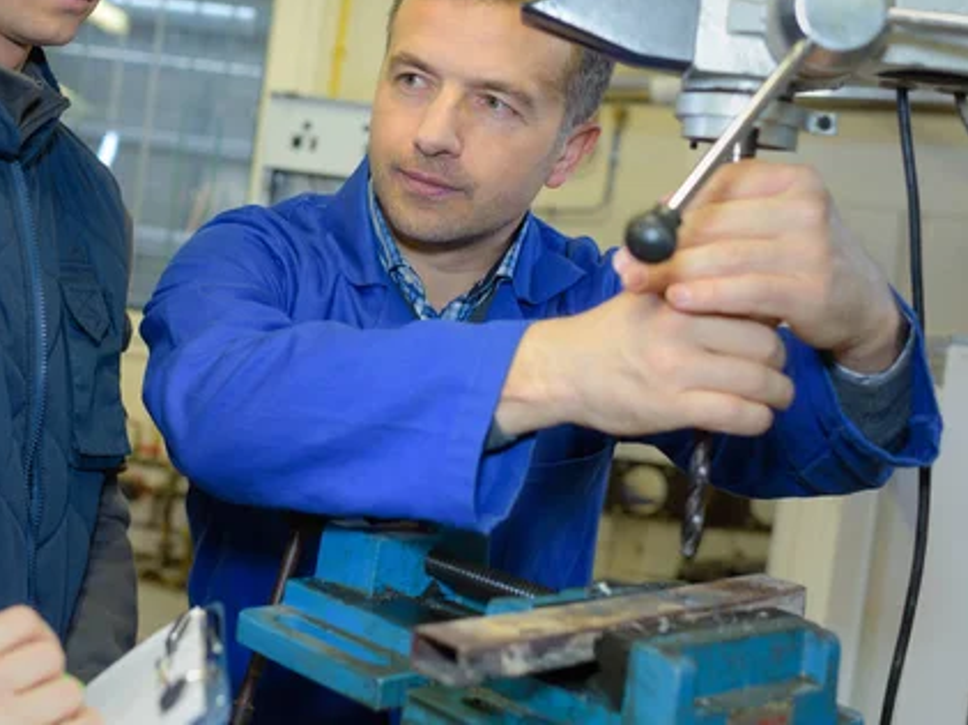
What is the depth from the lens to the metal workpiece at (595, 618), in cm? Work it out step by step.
Edges: (411, 660), (806, 598)
Real size across the view ≈ 18.5 cm
Apparent size = sqrt((806 - 411)^2 + (660 - 598)^2) = 400 px
Focal length ≈ 1300 px
Distance = focal length * real size / apparent size = 1300 * 18.5 / 400 = 60.1 cm
